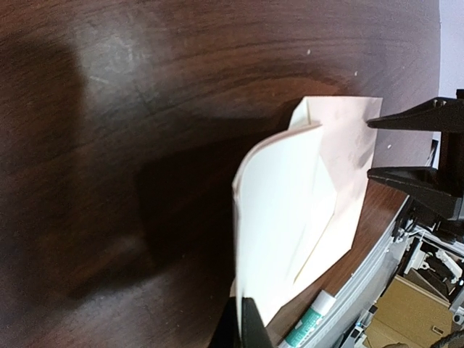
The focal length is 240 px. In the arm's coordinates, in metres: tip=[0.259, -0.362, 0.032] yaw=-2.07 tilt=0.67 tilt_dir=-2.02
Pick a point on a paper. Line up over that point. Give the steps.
Paper: pixel (300, 183)
Going straight down, the gripper lands at: (205, 272)
Error right in the picture ≈ 0.064 m
Error up in the picture ≈ 0.031 m
Picture right, in the arm's axes = (cos(yaw), sin(yaw)) = (cos(-2.07), sin(-2.07)) = (-0.479, -0.878)
Picture up, in the arm's axes = (-sin(yaw), cos(yaw)) = (0.878, -0.479)
Move = error right · picture right + error up · picture up = 0.064 · (-0.479, -0.878) + 0.031 · (0.878, -0.479) = (-0.003, -0.071) m
Goal = tip + move = (0.259, -0.362) + (-0.003, -0.071) = (0.256, -0.433) m
Distance to move = √((-0.003)² + (-0.071)²) = 0.071 m
Lined up to begin with (within 0.02 m)? 0.071 ≥ 0.02, so no
